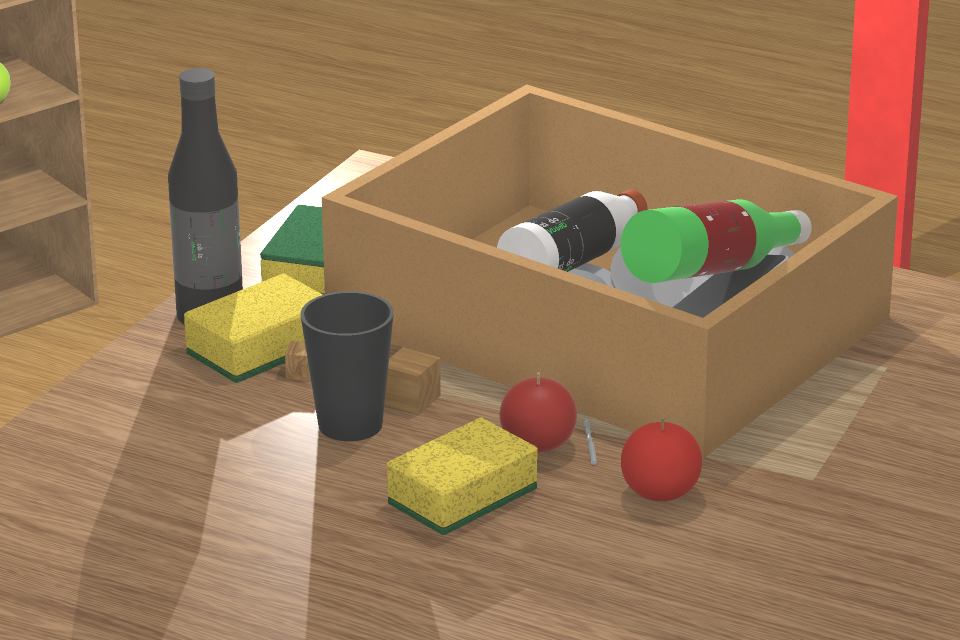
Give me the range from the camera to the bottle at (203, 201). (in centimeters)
around 249 centimeters
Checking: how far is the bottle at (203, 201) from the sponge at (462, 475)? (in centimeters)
around 39 centimeters
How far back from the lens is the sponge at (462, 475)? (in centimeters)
around 226 centimeters
